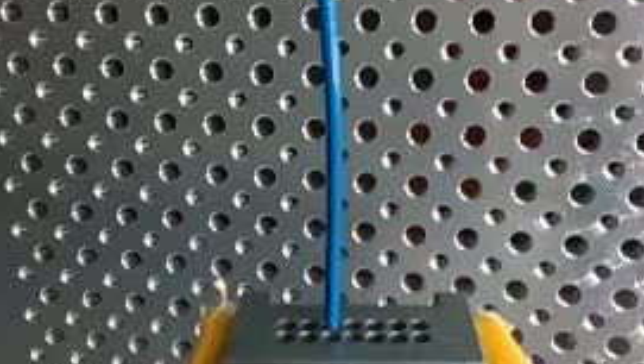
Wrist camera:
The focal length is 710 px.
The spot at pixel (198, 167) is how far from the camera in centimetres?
28.9 cm.
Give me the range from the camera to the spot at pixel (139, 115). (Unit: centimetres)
28.8 cm.
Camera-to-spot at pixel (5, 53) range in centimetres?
29.3 cm.
